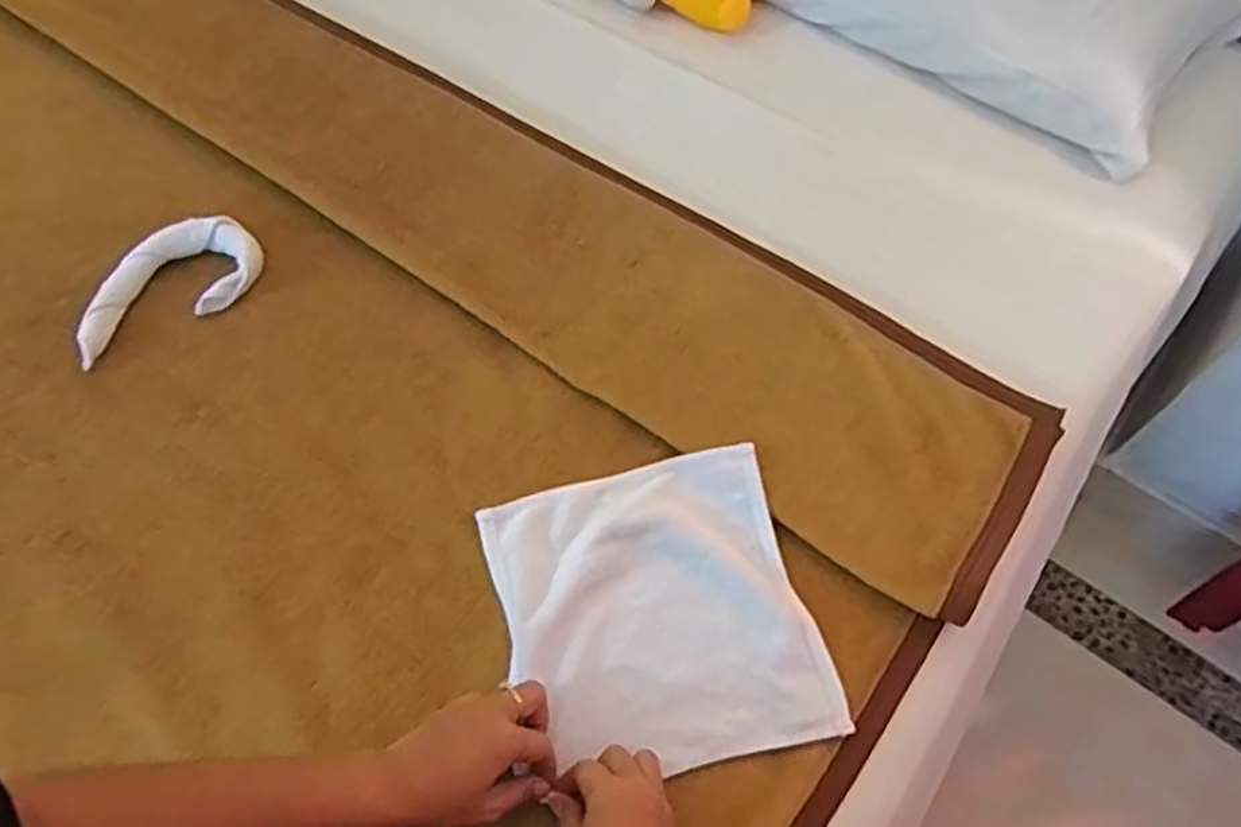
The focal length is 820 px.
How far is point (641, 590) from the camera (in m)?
0.641
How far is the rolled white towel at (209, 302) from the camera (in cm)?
81.1
